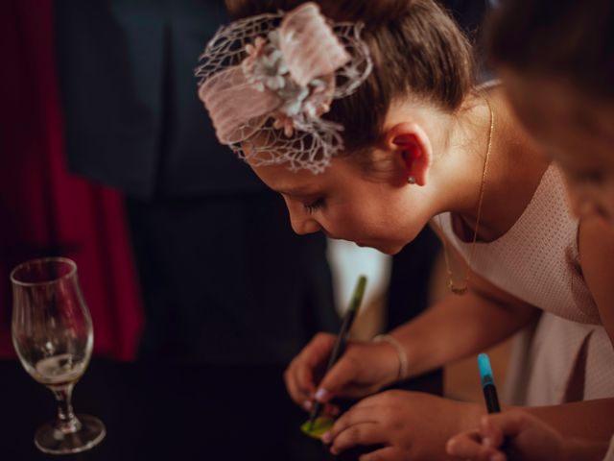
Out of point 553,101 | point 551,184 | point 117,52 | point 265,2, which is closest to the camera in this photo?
point 553,101

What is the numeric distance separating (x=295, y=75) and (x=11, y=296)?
1288 millimetres

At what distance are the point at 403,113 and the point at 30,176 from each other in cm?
113

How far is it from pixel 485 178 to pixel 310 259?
0.88 metres

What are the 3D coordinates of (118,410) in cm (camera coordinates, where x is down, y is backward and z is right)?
(22, -103, -23)

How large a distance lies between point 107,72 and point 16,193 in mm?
380

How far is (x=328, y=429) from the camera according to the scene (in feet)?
3.25

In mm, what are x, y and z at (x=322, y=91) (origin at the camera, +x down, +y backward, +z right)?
(-141, -850, 16)

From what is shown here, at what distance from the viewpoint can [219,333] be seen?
1.93 metres

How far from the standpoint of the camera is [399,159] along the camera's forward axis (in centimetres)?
93

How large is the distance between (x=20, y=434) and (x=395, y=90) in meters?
0.59

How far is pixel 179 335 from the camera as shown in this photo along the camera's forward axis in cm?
197

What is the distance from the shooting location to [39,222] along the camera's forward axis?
1830 mm

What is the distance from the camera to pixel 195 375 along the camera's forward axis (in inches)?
42.6

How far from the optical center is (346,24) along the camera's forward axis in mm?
841

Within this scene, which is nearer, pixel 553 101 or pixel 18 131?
pixel 553 101

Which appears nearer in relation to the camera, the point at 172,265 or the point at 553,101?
the point at 553,101

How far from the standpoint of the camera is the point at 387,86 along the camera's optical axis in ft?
2.88

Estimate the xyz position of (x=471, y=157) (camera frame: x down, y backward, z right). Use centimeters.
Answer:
(-9, -104, 20)

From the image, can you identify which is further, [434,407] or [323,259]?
[323,259]

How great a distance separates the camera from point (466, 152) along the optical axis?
102 cm

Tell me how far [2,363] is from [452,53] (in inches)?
28.3

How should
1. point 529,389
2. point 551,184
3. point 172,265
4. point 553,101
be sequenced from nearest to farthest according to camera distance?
1. point 553,101
2. point 551,184
3. point 529,389
4. point 172,265
